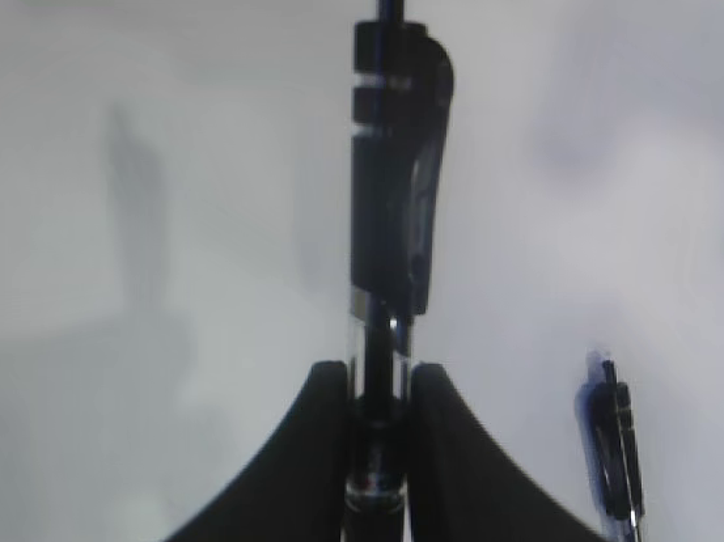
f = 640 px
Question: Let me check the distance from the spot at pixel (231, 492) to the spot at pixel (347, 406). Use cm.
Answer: 3.0 centimetres

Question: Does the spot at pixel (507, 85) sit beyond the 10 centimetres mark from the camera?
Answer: Yes

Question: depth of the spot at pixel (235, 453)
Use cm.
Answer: 23.4 centimetres

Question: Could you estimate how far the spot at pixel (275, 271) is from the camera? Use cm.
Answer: 23.0 centimetres

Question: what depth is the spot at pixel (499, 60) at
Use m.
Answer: 0.231 metres

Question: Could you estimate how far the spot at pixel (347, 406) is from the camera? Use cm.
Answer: 10.6 centimetres

